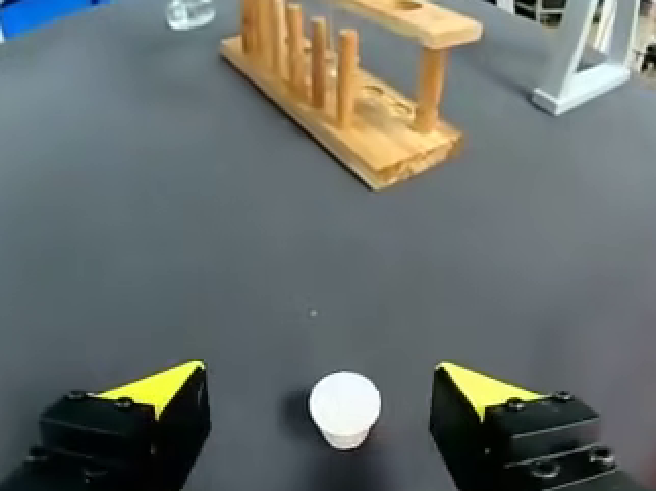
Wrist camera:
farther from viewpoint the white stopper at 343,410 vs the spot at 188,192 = spot at 188,192
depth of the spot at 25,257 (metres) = 0.200
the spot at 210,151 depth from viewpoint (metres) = 0.261
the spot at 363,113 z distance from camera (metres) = 0.260
